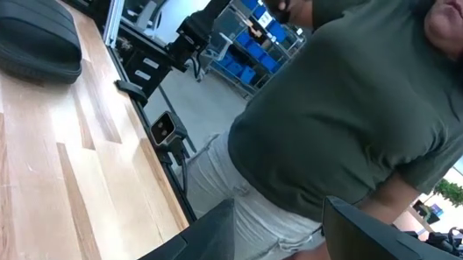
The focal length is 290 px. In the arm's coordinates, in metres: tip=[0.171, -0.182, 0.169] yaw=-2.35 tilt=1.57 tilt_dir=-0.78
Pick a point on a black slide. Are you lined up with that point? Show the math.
Black slide: pixel (27, 33)
Spot straight below the gripper: below the picture
Offset right in the picture ≈ -0.249 m
Offset up in the picture ≈ 0.255 m
Picture right, in the arm's axes = (cos(yaw), sin(yaw)) = (cos(-2.35), sin(-2.35)) = (-0.703, -0.711)
Picture up, in the arm's axes = (-sin(yaw), cos(yaw)) = (0.711, -0.703)
Move = offset right × picture right + offset up × picture up = -0.249 × (-0.703, -0.711) + 0.255 × (0.711, -0.703) = (0.356, -0.002) m
Goal = tip + move = (0.171, -0.182) + (0.356, -0.002) = (0.527, -0.184) m
Distance to move = √(0.356² + (-0.002)²) = 0.356 m
Lined up (within 0.02 m)? 0.356 ≥ 0.02, so no
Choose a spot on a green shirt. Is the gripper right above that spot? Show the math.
Green shirt: pixel (363, 114)
Spot straight below the gripper: below the picture
Offset right in the picture ≈ 0.147 m
Offset up in the picture ≈ 0.363 m
Picture right, in the arm's axes = (cos(yaw), sin(yaw)) = (cos(-2.35), sin(-2.35)) = (-0.703, -0.711)
Picture up, in the arm's axes = (-sin(yaw), cos(yaw)) = (0.711, -0.703)
Move = offset right × picture right + offset up × picture up = 0.147 × (-0.703, -0.711) + 0.363 × (0.711, -0.703) = (0.155, -0.360) m
Goal = tip + move = (0.171, -0.182) + (0.155, -0.360) = (0.326, -0.542) m
Distance to move = √(0.155² + (-0.360)²) = 0.392 m
Lined up (within 0.02 m)? 0.392 ≥ 0.02, so no
